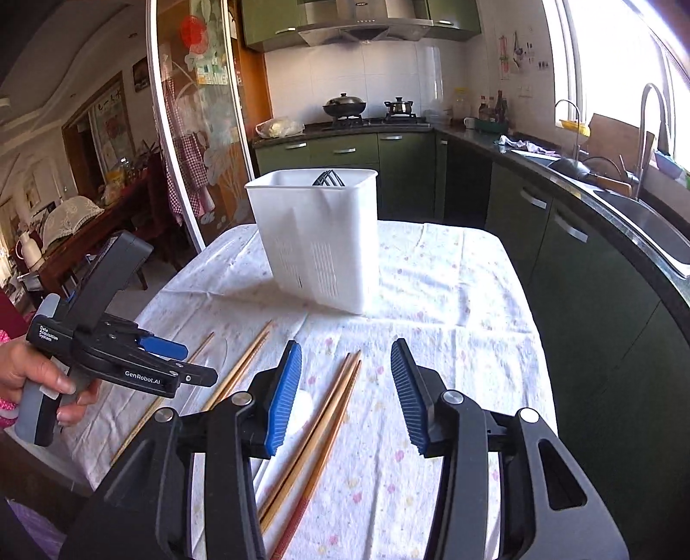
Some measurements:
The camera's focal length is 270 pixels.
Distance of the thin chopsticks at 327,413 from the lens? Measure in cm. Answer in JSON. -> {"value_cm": 21}
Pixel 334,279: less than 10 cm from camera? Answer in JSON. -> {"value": false}
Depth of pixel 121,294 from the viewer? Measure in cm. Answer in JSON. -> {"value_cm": 173}
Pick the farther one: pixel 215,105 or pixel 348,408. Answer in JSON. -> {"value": "pixel 215,105"}
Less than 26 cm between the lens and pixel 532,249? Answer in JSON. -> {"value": false}
